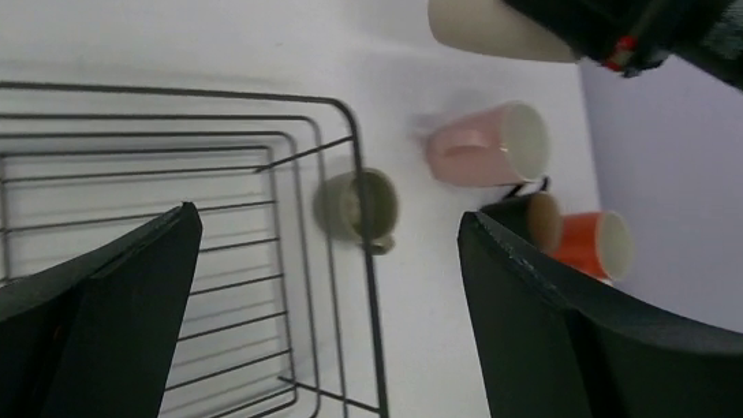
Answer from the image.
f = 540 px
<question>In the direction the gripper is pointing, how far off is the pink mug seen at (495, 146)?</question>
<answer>Approx. 24.7 centimeters</answer>
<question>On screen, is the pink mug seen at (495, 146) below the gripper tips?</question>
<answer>No</answer>
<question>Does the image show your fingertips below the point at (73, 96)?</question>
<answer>Yes</answer>
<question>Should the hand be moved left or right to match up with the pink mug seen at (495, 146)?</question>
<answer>Right</answer>
